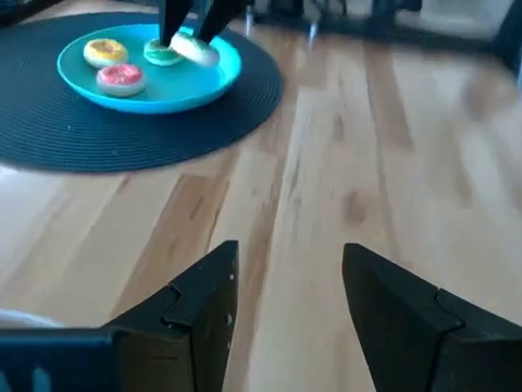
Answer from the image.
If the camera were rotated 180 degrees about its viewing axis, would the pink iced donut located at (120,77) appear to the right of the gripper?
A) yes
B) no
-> A) yes
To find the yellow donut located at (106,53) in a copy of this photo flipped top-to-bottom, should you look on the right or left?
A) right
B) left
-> B) left
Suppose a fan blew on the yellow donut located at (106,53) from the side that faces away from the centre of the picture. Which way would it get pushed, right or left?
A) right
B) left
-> A) right
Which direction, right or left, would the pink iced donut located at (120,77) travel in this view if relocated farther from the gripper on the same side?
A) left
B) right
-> A) left
